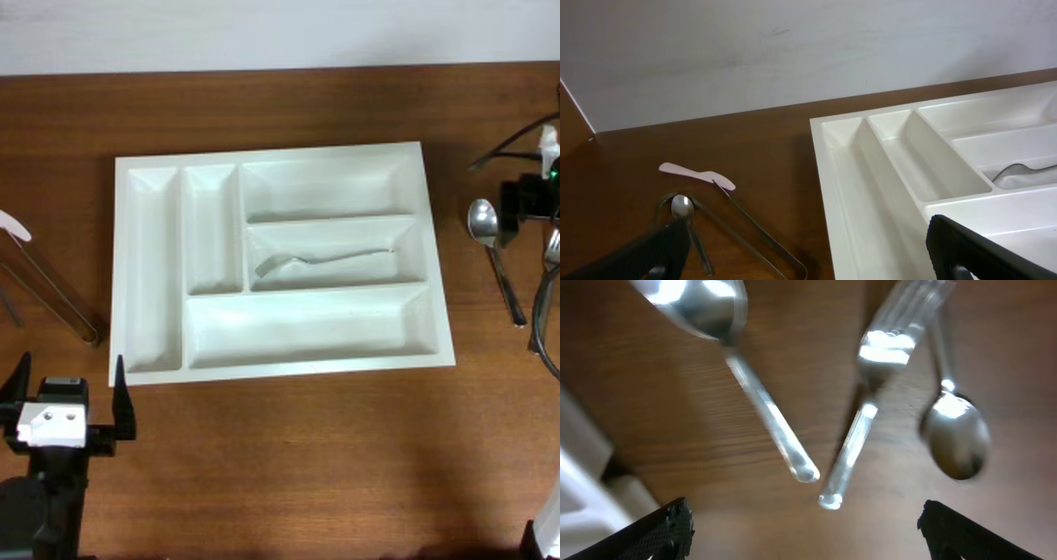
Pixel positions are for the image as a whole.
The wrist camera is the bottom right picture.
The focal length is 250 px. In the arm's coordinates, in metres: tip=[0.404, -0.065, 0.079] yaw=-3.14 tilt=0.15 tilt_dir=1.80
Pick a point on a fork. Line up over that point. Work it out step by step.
Fork: pixel (882, 350)
Spot straight below the gripper: (801, 398)
Error right in the picture ≈ 0.048 m
Error up in the picture ≈ 0.033 m
Picture right, in the arm's axes = (cos(yaw), sin(yaw)) = (cos(-3.14), sin(-3.14)) = (-1.000, -0.002)
Picture up, in the arm's axes = (-sin(yaw), cos(yaw)) = (0.002, -1.000)
Move = error right × picture right + error up × picture up = 0.048 × (-1.000, -0.002) + 0.033 × (0.002, -1.000) = (-0.048, -0.033) m
New position = tip + move = (0.404, -0.065) + (-0.048, -0.033) = (0.356, -0.098) m
Length of the move = √((-0.048)² + (-0.033)²) = 0.058 m
Lined up to begin with (within 0.02 m)? 0.058 ≥ 0.02, so no
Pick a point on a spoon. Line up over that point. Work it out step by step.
Spoon: pixel (708, 308)
Spot straight below the gripper: (801, 398)
Error right in the picture ≈ -0.052 m
Error up in the picture ≈ 0.056 m
Picture right, in the arm's axes = (cos(yaw), sin(yaw)) = (cos(-3.14), sin(-3.14)) = (-1.000, -0.002)
Picture up, in the arm's axes = (-sin(yaw), cos(yaw)) = (0.002, -1.000)
Move = error right × picture right + error up × picture up = -0.052 × (-1.000, -0.002) + 0.056 × (0.002, -1.000) = (0.052, -0.056) m
New position = tip + move = (0.404, -0.065) + (0.052, -0.056) = (0.456, -0.121) m
Length of the move = √(0.052² + (-0.056)²) = 0.076 m
Lined up to begin with (within 0.02 m)? 0.076 ≥ 0.02, so no
